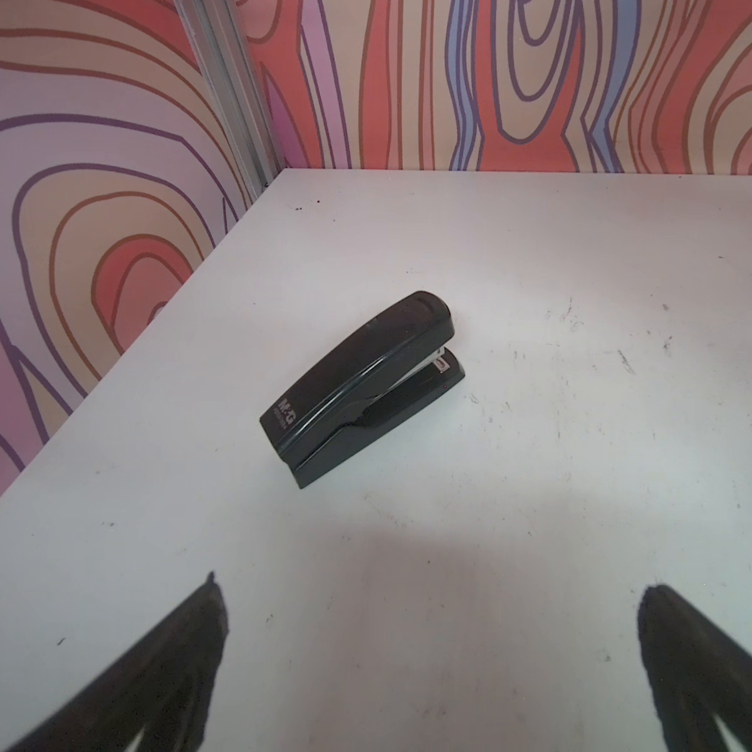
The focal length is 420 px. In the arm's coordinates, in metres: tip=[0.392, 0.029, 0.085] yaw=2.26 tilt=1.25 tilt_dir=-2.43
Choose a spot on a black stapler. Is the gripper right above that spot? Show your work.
Black stapler: pixel (361, 387)
Spot straight below the gripper: (440, 681)
Gap right in the image ≈ -0.033 m
Gap up in the image ≈ 0.096 m
Image right, in the arm's axes = (cos(yaw), sin(yaw)) = (cos(2.26), sin(2.26)) = (-0.636, 0.772)
Image up, in the arm's axes = (-sin(yaw), cos(yaw)) = (-0.772, -0.636)
Move = gap right · image right + gap up · image up = -0.033 · (-0.636, 0.772) + 0.096 · (-0.772, -0.636) = (-0.053, -0.087) m
Goal = tip + move = (0.392, 0.029) + (-0.053, -0.087) = (0.339, -0.058) m
Distance to move = √((-0.053)² + (-0.087)²) = 0.102 m
Lined up (within 0.02 m)? 0.102 ≥ 0.02, so no
